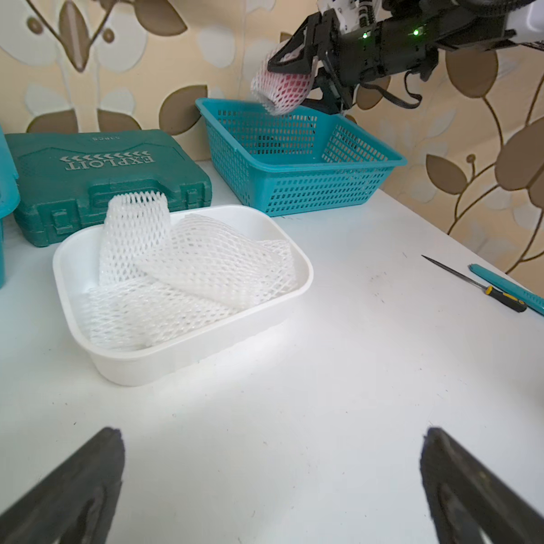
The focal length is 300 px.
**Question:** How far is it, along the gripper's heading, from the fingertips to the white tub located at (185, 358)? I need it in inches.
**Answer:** 6.2 in

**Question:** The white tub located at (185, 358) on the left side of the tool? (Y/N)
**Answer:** Y

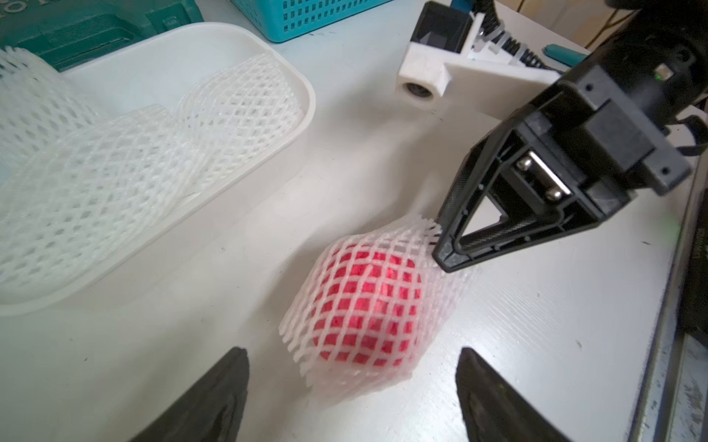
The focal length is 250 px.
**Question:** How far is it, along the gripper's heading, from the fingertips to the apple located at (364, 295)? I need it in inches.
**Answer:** 1.7 in

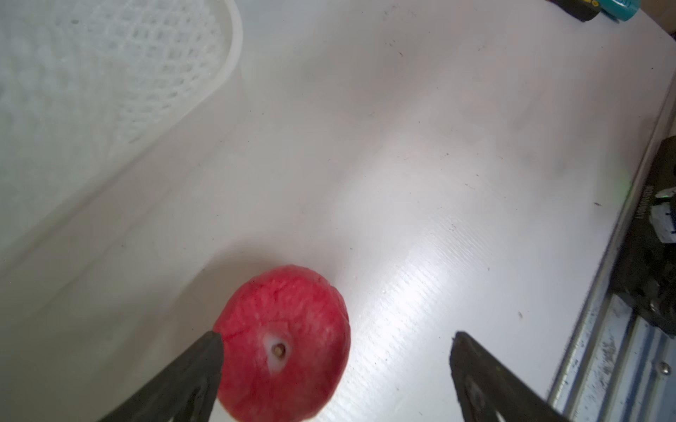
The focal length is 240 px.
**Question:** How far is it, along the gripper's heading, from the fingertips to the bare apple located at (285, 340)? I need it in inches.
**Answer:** 0.6 in

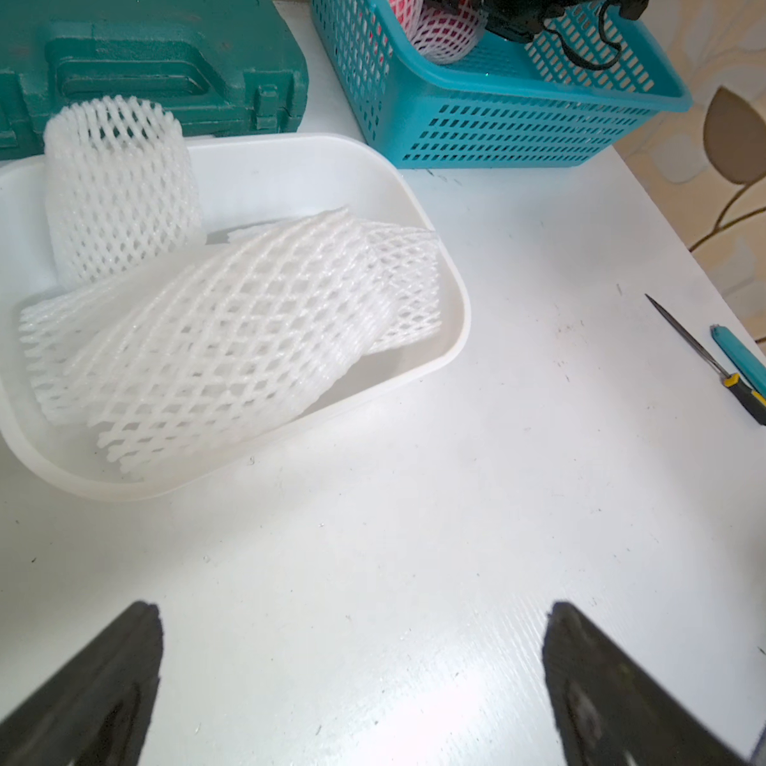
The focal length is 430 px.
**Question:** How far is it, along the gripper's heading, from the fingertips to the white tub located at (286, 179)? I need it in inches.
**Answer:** 9.8 in

